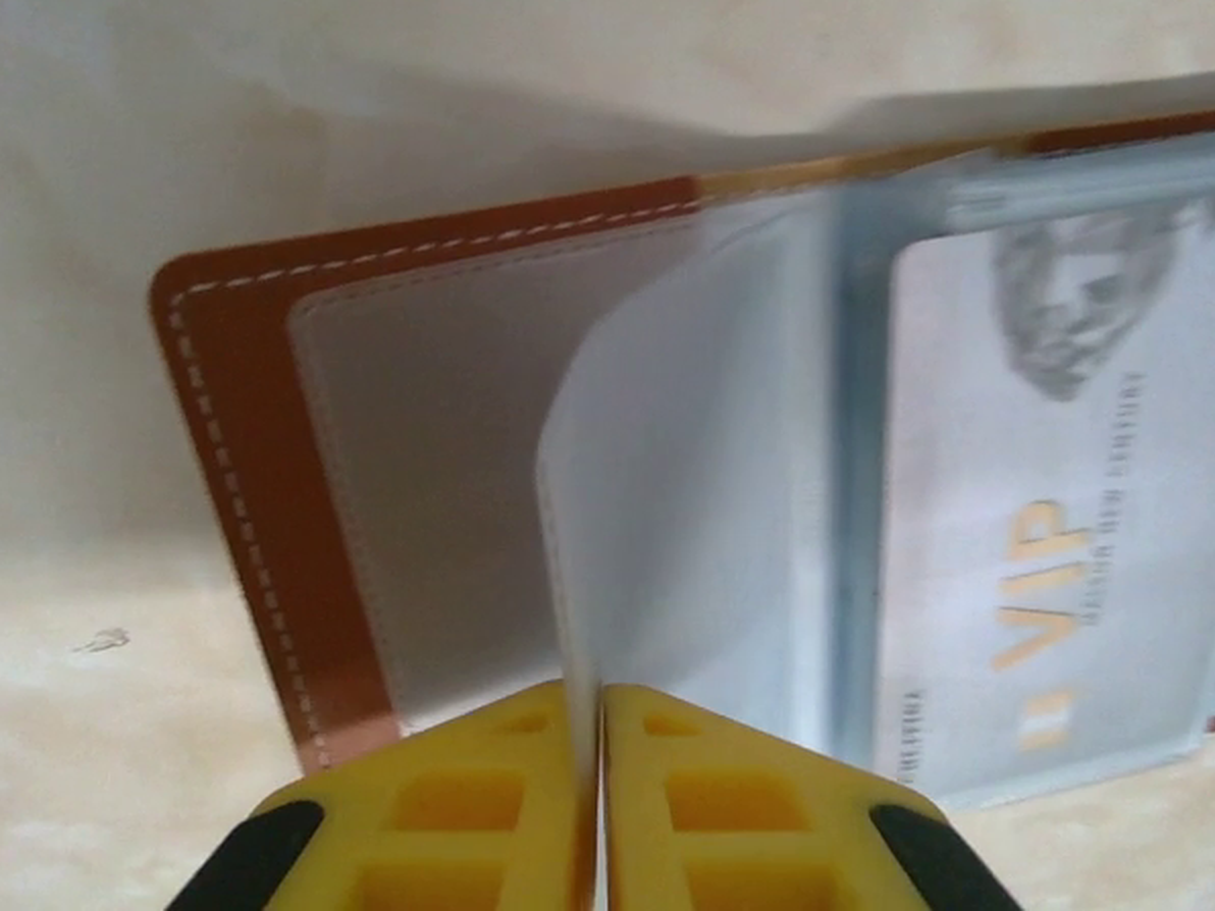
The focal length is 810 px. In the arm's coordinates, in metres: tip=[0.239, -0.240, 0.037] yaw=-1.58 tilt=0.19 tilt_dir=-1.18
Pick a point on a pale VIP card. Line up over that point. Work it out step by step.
Pale VIP card: pixel (1054, 543)
Spot straight below the gripper: (580, 656)
Error right in the picture ≈ 0.064 m
Error up in the picture ≈ 0.014 m
Picture right, in the arm's axes = (cos(yaw), sin(yaw)) = (cos(-1.58), sin(-1.58)) = (-0.009, -1.000)
Picture up, in the arm's axes = (-sin(yaw), cos(yaw)) = (1.000, -0.009)
Move = error right · picture right + error up · picture up = 0.064 · (-0.009, -1.000) + 0.014 · (1.000, -0.009) = (0.013, -0.064) m
Target = tip + move = (0.239, -0.240) + (0.013, -0.064) = (0.252, -0.304) m
Length of the move = √(0.013² + (-0.064)²) = 0.065 m
Lined up to begin with (within 0.02 m)? 0.065 ≥ 0.02, so no
